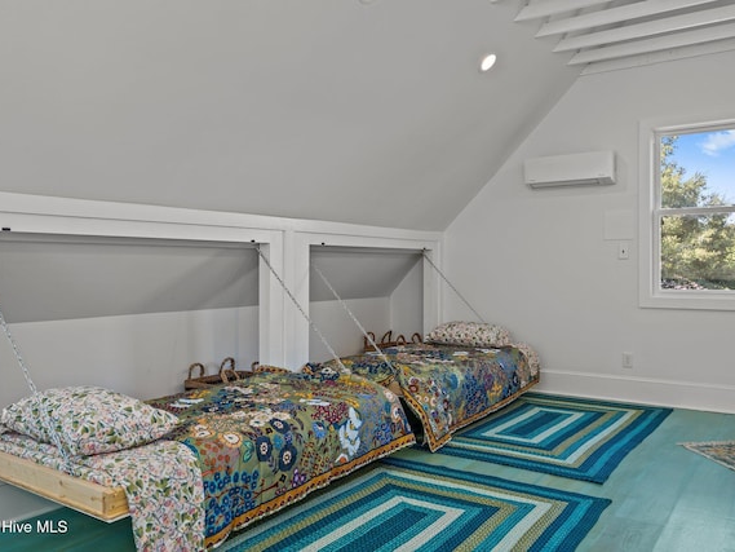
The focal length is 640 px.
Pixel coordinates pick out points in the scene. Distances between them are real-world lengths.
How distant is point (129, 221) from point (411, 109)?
1702mm

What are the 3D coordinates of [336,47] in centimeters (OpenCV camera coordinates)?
(-14, -103, 290)

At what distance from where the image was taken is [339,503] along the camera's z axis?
8.83 feet

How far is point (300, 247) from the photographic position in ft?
12.8

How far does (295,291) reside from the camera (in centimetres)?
388

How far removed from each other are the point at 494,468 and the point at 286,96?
6.65ft

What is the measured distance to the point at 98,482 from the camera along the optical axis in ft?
6.38

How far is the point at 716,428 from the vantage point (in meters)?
3.91

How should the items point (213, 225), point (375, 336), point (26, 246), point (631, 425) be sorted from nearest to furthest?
point (26, 246)
point (213, 225)
point (631, 425)
point (375, 336)

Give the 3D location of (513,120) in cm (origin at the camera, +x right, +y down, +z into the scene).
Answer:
(105, -112, 464)

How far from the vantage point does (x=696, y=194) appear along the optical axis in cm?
453

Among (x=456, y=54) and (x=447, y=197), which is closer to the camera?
(x=456, y=54)

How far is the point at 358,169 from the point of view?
384cm

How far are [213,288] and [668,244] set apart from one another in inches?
125

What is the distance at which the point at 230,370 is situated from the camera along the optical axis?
403 cm

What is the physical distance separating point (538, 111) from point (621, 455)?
2.60m

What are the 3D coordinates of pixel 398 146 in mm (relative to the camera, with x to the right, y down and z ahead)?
(188, -785, 3912)

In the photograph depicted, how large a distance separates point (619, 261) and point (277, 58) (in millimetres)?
3069

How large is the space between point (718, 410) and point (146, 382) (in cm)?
370

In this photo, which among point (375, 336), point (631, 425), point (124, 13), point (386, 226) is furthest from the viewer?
point (375, 336)

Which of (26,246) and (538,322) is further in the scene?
(538,322)

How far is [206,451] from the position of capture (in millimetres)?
2211
